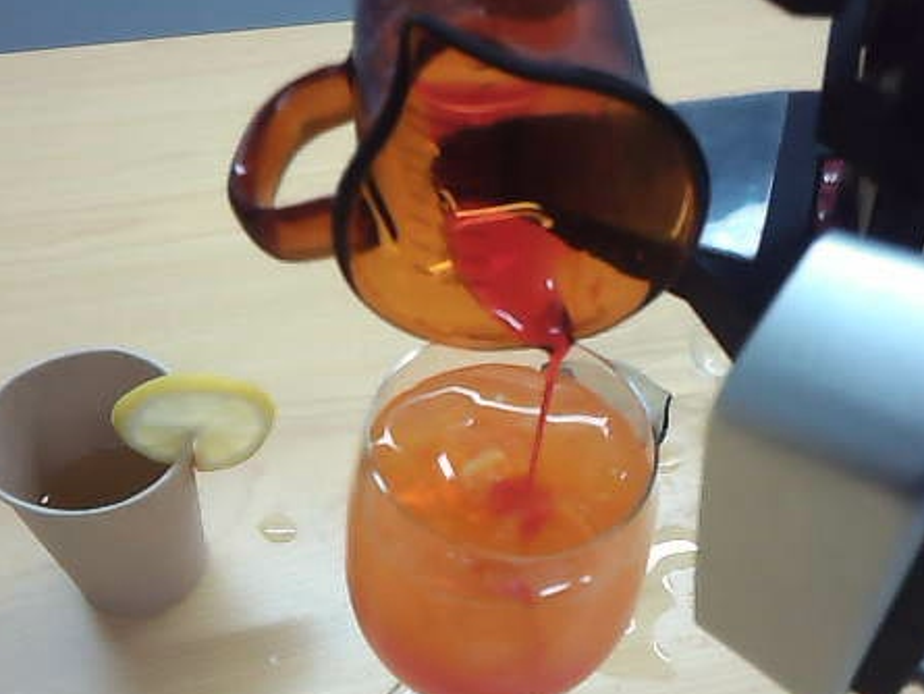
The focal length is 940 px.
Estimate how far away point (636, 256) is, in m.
0.16
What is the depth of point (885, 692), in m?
0.12
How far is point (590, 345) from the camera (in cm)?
50.0
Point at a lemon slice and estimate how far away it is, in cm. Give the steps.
Position in the image: (194, 416)
Edge pixels: (112, 416), (272, 427)
Size in pixels = √((272 − 112)² + (427 − 416)²) = 160 px
True size ≈ 5.3 cm
Depth = focal length × true size ÷ size in pixels = 940 × 5.3 ÷ 160 = 31.1 cm
